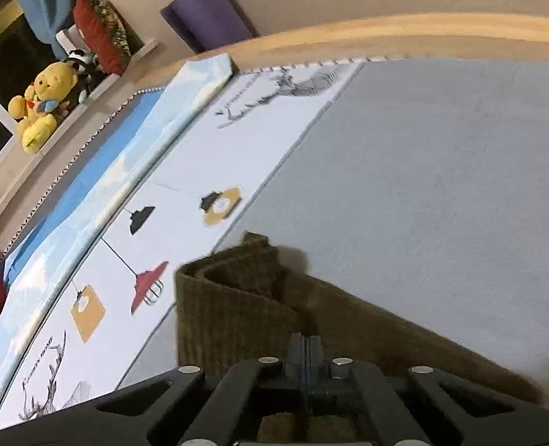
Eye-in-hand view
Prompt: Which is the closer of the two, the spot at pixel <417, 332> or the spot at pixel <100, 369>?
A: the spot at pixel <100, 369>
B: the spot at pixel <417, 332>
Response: B: the spot at pixel <417, 332>

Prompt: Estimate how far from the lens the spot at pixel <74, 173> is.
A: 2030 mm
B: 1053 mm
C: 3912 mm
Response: B: 1053 mm

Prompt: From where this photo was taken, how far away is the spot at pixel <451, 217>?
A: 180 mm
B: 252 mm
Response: B: 252 mm

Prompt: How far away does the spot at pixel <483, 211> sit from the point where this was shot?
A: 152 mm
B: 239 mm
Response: B: 239 mm

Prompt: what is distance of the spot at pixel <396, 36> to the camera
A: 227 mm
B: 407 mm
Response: B: 407 mm

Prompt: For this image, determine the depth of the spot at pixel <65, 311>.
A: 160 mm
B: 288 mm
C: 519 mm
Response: C: 519 mm

